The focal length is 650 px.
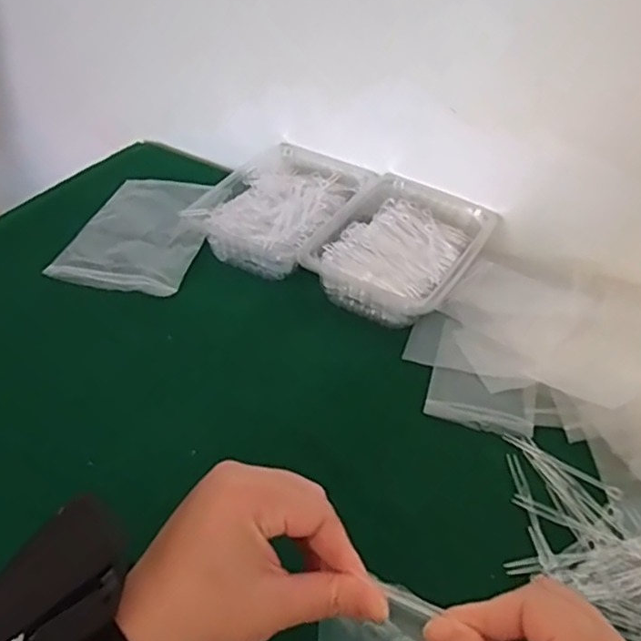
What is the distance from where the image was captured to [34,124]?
993 mm

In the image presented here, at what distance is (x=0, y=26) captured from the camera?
2.957 feet

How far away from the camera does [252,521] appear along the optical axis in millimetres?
279

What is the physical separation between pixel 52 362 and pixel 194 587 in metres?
0.318

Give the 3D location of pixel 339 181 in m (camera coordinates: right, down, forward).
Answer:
(0.019, -0.143, 0.672)

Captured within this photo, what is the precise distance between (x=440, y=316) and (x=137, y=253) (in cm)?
29.8

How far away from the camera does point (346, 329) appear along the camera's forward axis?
57.2cm

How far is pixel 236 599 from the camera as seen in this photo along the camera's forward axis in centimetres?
27.4

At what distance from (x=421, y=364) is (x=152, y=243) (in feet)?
0.969

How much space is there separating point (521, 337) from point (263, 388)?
0.724 feet

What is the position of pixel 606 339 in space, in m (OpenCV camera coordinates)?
(0.230, 0.015, 0.535)

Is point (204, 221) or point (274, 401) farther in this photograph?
point (204, 221)

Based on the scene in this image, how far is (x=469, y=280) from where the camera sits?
61.7 cm

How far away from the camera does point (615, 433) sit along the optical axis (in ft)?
1.583

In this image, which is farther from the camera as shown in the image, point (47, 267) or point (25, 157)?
point (25, 157)

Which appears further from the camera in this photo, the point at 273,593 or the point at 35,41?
the point at 35,41

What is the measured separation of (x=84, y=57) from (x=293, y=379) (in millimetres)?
686

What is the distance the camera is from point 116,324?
56.4cm

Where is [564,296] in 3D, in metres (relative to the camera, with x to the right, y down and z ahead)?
(0.214, -0.021, 0.581)

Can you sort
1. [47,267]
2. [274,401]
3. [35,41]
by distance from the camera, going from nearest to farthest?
[274,401], [47,267], [35,41]

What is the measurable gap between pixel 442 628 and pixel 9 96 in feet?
3.205

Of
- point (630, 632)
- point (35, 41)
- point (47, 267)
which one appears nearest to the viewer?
point (630, 632)

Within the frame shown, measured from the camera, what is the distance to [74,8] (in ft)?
2.937
